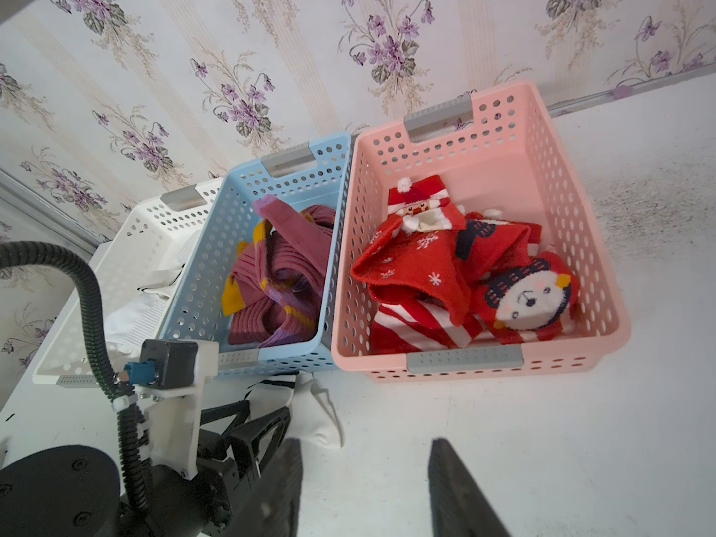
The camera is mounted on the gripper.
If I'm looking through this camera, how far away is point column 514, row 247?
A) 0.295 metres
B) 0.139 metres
A

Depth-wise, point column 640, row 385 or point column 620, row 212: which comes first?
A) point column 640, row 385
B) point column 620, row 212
A

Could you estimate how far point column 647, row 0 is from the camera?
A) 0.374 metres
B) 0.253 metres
A

